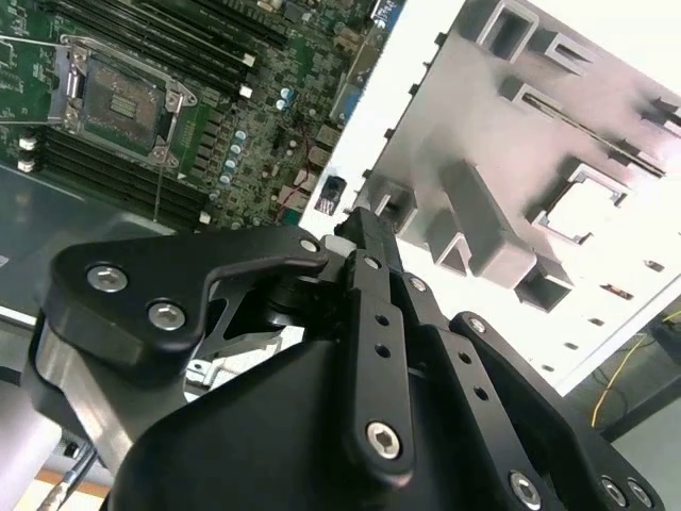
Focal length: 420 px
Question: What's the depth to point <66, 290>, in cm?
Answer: 6.6 cm

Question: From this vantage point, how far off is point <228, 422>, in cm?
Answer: 6.2 cm

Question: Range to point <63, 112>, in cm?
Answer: 32.7 cm

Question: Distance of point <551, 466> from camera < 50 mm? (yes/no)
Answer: no

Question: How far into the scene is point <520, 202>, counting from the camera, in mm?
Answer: 371 mm

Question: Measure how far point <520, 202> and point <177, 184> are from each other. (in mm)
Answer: 300 mm

